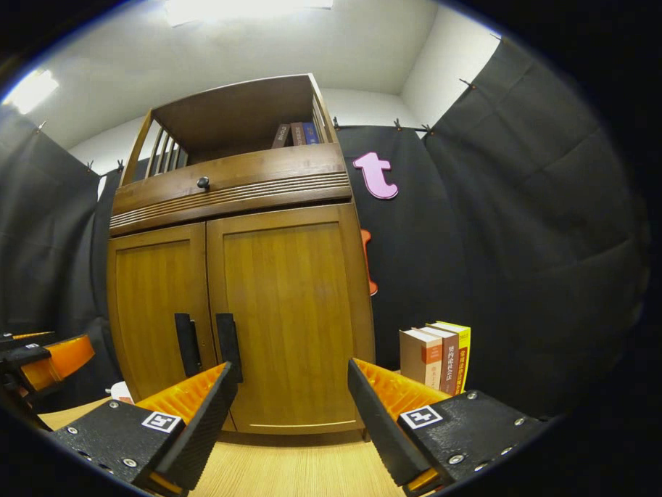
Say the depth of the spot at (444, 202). 1151 millimeters from the camera.
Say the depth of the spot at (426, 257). 1085 millimeters from the camera.
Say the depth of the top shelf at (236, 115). 740 millimeters from the camera.
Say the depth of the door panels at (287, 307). 392 millimeters from the camera.
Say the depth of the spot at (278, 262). 407 millimeters from the camera.
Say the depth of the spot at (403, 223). 1121 millimeters from the camera.
